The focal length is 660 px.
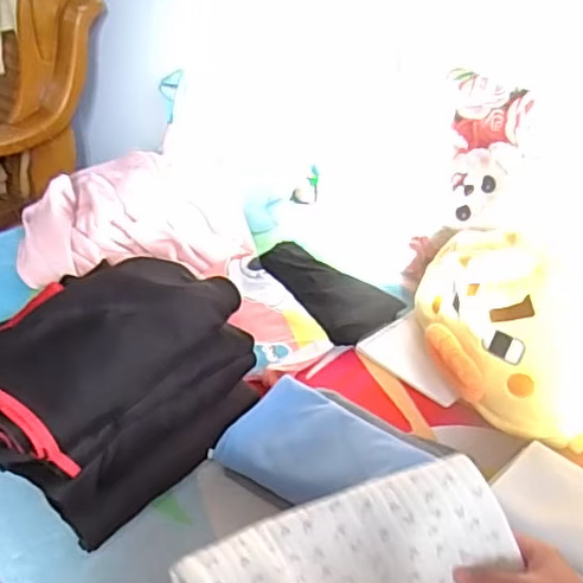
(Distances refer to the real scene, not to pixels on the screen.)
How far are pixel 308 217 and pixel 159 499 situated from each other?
2.357 ft

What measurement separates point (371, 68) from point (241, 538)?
1172mm

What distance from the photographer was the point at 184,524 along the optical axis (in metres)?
0.75

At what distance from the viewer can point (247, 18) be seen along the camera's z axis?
1.57 metres

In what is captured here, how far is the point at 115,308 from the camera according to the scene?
2.448ft

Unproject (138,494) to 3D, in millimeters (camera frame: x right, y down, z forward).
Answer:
(-177, 234, 749)

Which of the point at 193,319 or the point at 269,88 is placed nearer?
the point at 193,319

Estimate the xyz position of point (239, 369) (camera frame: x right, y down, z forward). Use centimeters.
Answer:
(-6.4, 9.7, 81.3)

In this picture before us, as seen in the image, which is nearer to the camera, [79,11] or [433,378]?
[433,378]

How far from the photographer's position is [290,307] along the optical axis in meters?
1.04

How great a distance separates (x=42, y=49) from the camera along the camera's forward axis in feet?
5.33

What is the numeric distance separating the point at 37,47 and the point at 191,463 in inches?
48.53

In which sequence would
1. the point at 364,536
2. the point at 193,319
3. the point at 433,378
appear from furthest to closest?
the point at 433,378, the point at 193,319, the point at 364,536

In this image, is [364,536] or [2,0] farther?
[2,0]

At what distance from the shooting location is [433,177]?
4.444 feet

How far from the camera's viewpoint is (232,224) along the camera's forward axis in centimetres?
117.6

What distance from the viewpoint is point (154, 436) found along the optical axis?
0.74 meters

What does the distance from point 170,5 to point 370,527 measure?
4.711 feet

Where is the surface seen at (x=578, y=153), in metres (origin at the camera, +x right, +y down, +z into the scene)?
(0.422, -0.201, 0.976)

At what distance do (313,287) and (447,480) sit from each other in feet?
1.91

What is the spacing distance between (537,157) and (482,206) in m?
0.10

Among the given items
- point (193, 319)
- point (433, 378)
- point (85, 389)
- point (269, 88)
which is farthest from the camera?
point (269, 88)

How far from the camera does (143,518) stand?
0.75 m
